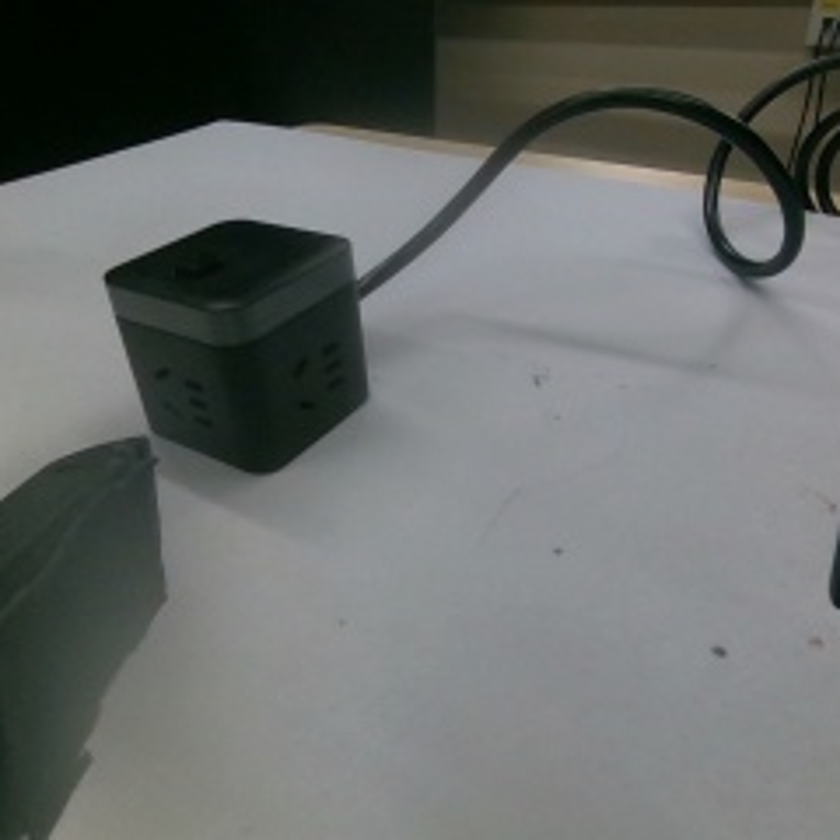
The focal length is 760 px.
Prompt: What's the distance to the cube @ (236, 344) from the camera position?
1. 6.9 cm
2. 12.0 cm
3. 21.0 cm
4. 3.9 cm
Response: 3

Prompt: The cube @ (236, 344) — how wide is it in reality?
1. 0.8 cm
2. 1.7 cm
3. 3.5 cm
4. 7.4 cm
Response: 4

